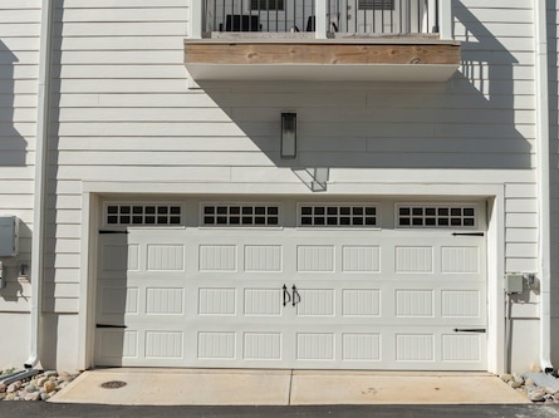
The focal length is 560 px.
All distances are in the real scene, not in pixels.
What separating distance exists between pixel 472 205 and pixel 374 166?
130 centimetres

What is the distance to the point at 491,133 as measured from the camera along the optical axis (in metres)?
6.57

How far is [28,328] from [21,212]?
138cm

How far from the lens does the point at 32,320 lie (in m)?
6.54

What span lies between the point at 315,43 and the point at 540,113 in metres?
2.75

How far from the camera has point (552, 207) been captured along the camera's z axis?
21.2 feet

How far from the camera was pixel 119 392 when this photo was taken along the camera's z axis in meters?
5.87

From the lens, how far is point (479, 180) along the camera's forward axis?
257 inches

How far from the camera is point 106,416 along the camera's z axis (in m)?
5.16

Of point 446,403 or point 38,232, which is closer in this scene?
point 446,403

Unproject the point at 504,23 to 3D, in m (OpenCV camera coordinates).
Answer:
(2.68, -2.22, 6.68)

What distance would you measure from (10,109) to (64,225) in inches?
61.7

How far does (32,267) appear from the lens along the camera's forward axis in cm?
660

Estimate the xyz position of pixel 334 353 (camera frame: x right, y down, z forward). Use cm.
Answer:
(66, 172, 662)

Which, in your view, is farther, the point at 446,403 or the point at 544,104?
the point at 544,104

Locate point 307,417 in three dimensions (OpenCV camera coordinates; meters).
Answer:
(0.25, 1.91, 5.08)

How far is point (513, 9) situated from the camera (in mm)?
6685

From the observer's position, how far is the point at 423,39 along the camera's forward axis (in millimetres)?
6190

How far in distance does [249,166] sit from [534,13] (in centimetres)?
384

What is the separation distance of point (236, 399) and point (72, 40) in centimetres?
467

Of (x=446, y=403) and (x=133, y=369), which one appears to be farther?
(x=133, y=369)
